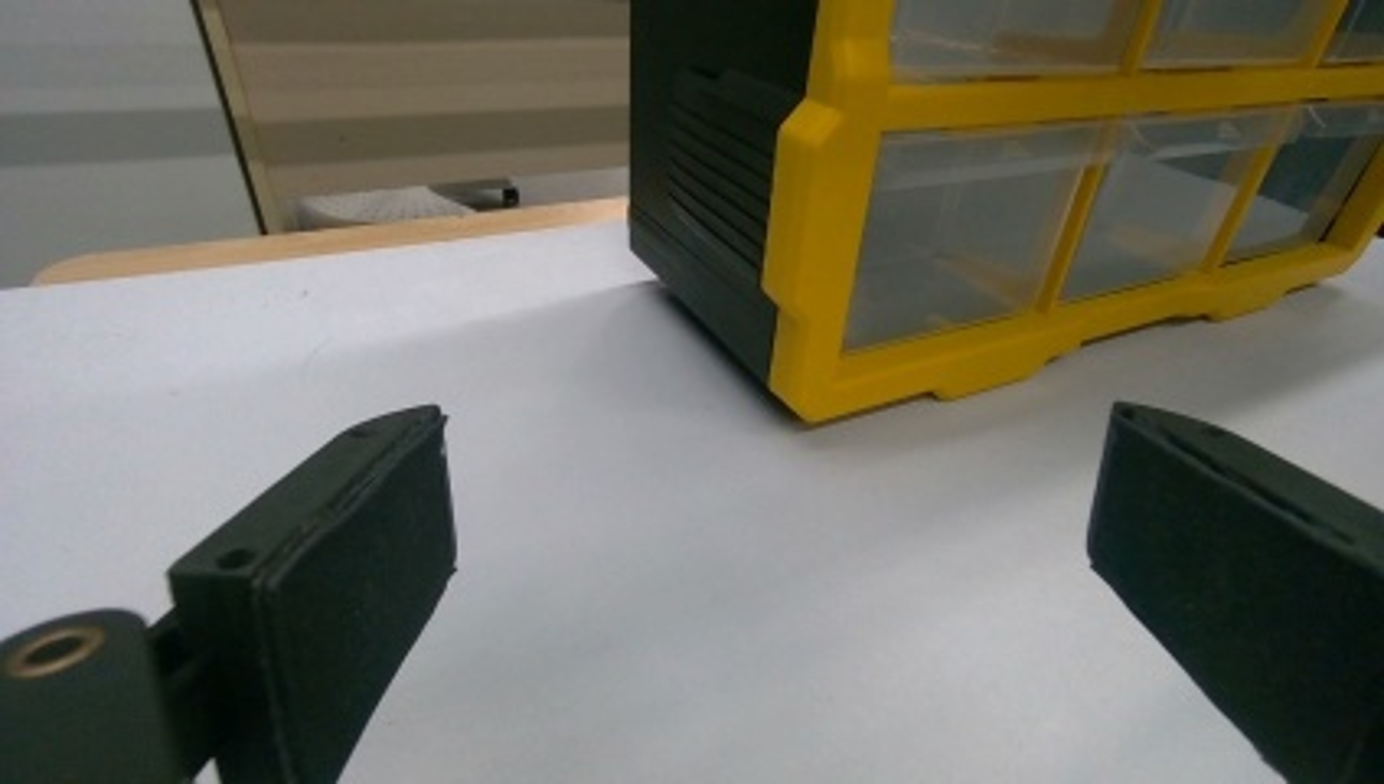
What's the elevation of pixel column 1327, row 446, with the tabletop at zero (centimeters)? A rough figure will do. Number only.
0
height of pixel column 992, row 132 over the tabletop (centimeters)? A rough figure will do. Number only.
11
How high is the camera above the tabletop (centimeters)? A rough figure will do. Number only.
15
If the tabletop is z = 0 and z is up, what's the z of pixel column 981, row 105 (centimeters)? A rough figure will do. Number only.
11
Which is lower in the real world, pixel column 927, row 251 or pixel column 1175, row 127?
pixel column 927, row 251
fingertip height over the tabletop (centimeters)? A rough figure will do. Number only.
8
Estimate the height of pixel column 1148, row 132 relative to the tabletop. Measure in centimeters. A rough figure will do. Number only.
10
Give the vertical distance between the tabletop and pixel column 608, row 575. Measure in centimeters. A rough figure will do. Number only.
0
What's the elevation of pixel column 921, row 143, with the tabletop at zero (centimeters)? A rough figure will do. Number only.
10
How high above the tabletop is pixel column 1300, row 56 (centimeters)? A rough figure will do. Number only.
13
